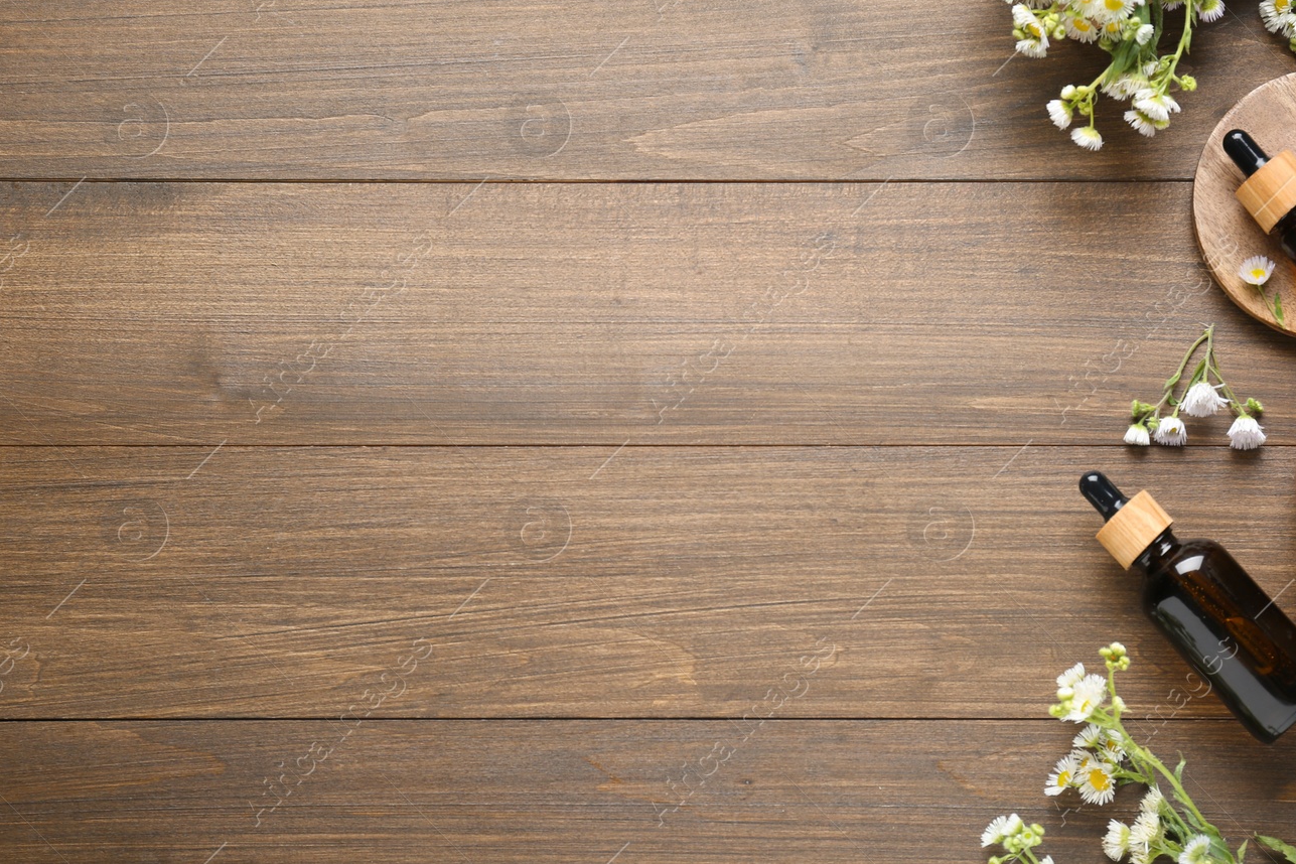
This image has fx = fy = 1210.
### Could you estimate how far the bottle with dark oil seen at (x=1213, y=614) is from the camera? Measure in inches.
15.6 in

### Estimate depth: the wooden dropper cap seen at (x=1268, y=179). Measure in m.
0.397 m

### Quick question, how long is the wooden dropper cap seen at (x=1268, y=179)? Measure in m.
0.032 m

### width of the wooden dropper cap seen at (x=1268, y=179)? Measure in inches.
0.9 in

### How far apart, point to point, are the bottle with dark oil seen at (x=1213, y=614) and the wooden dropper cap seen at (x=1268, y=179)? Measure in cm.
14.3 cm

